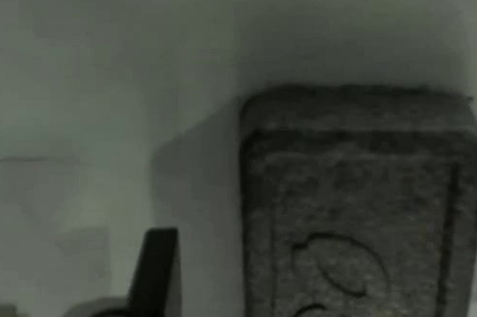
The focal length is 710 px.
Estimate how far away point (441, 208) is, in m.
0.150
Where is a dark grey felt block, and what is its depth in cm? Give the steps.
Location: (362, 156)
Edge pixels: (244, 249), (475, 249)
Size in pixels = 475 − 244 = 231 px
Actual size ≈ 5.0 cm
Distance from the camera = focal length × actual size ÷ size in pixels = 710 × 5.0 ÷ 231 = 15.4 cm
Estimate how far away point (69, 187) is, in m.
0.188
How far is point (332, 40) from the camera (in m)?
0.166
